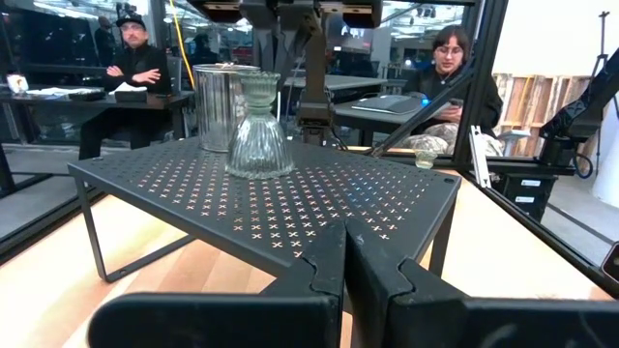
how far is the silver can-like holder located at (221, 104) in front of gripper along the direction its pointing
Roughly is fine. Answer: The silver can-like holder located at (221, 104): 25 centimeters.
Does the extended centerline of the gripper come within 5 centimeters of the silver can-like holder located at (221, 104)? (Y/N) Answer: N
